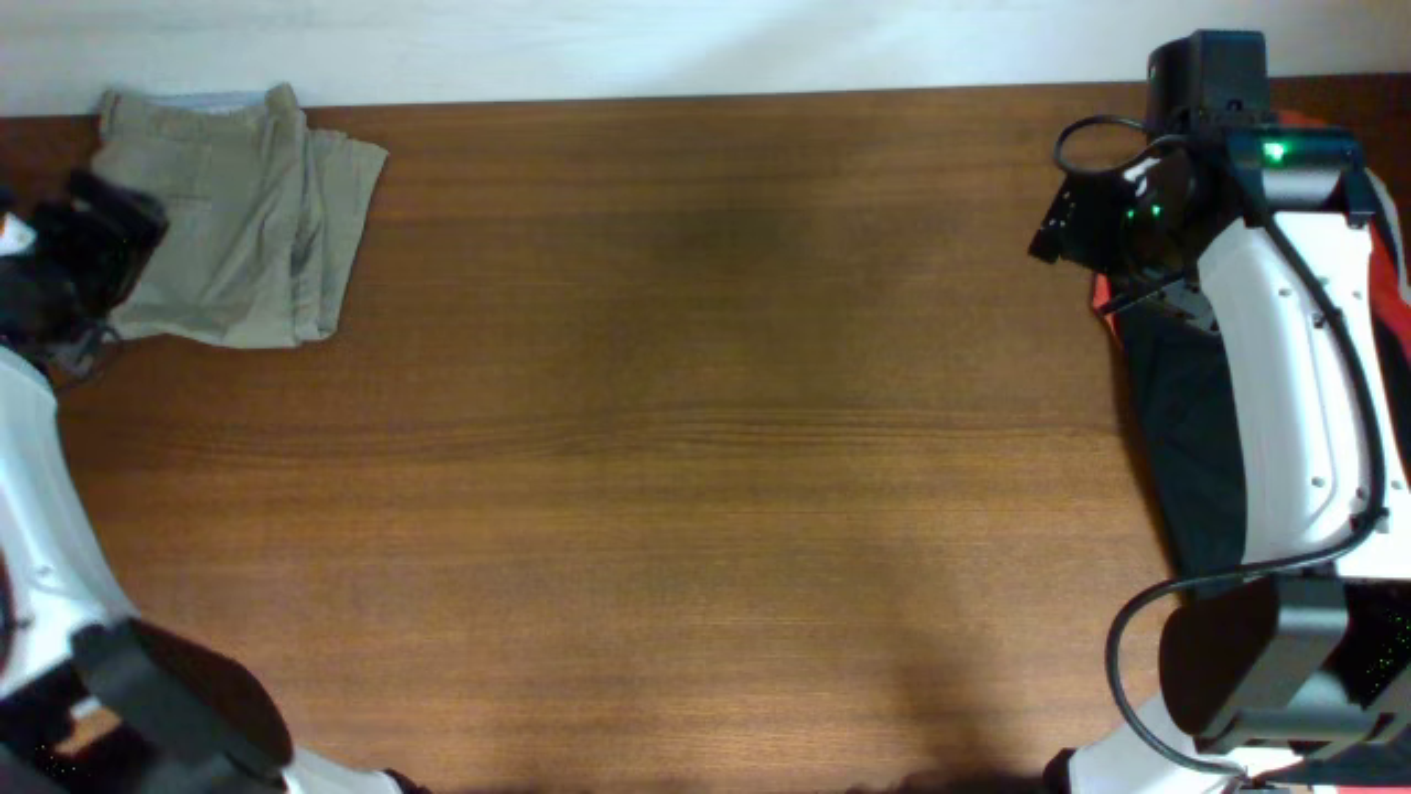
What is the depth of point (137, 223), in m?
0.678
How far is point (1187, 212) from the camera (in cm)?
53.1
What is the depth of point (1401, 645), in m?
0.463
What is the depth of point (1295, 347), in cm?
47.0
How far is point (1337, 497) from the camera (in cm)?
44.2
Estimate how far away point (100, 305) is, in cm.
67.5
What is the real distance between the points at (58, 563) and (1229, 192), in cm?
57.5
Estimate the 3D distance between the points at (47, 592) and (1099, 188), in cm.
65.1
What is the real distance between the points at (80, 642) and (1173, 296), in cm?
65.7
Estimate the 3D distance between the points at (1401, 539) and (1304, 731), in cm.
10.7
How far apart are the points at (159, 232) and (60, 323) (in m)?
0.089
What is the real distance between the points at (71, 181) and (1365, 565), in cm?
77.8
